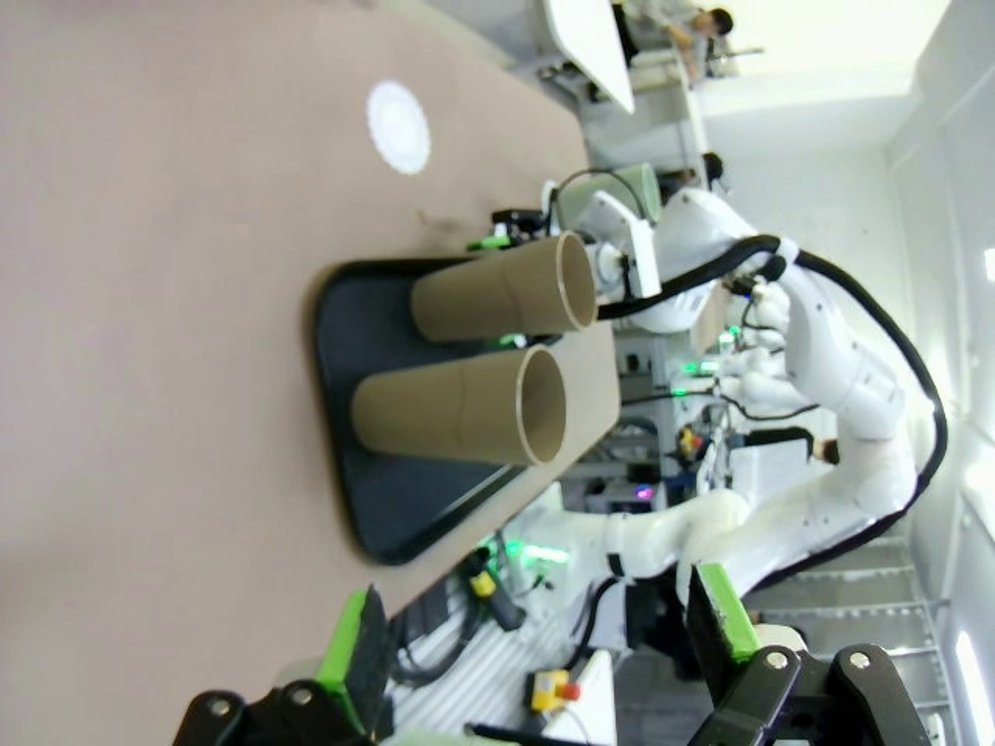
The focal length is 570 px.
<question>Measured side to side, is the tan cup seen at (492, 407) larger than 0.1 m? True or false?</question>
<answer>False.</answer>
<question>Seen from the camera, which is farther off, the black tray or the tan cup seen at (492, 407)?</question>
<answer>black tray</answer>
<question>Give me the direct distance from the tan cup seen at (492, 407) to the black tray seen at (406, 501). In metres, please. Just the number.</question>
<answer>0.181</answer>
<question>Please estimate the real-world length of the tan cup seen at (492, 407), taking its longest visible dimension. In metres, please. Just the number.</question>
<answer>0.169</answer>
